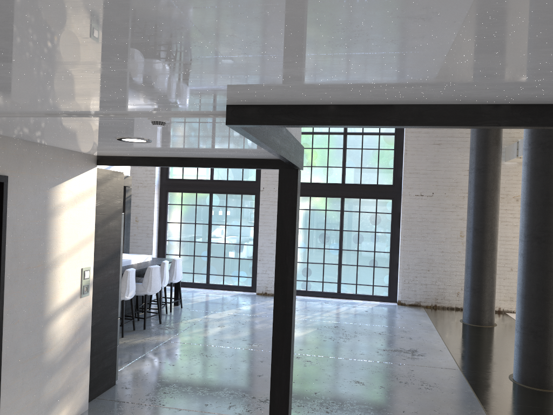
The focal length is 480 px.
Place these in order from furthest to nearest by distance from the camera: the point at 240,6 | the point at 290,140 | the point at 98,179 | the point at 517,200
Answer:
the point at 517,200 > the point at 98,179 > the point at 290,140 > the point at 240,6

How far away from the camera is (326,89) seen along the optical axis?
5.49 feet

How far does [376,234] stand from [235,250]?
3192mm

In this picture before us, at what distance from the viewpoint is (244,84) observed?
1651 millimetres

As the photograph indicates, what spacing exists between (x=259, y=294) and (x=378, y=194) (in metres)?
3.37

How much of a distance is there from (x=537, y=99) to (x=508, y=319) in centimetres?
835

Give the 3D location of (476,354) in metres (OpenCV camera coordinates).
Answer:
(2.74, 1.91, 6.57)

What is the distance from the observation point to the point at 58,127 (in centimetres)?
277

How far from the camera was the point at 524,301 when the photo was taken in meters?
5.44

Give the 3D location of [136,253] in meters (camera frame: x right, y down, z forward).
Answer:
(-3.24, 0.88, 11.06)

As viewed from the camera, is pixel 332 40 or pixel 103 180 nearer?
pixel 332 40

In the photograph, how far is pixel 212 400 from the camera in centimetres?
462

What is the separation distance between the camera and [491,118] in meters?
1.79

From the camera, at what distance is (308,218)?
1063 cm

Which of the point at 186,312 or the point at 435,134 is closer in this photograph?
the point at 186,312

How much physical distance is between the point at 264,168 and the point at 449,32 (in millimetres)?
2927

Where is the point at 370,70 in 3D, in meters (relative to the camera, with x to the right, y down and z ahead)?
(0.28, -0.43, 1.43)

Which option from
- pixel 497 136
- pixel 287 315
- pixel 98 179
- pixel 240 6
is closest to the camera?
pixel 240 6

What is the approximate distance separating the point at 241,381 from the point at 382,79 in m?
4.33

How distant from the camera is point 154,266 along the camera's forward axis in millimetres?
7337

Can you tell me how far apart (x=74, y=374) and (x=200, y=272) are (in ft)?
23.0

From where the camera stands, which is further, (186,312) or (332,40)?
(186,312)

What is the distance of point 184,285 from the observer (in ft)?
36.5
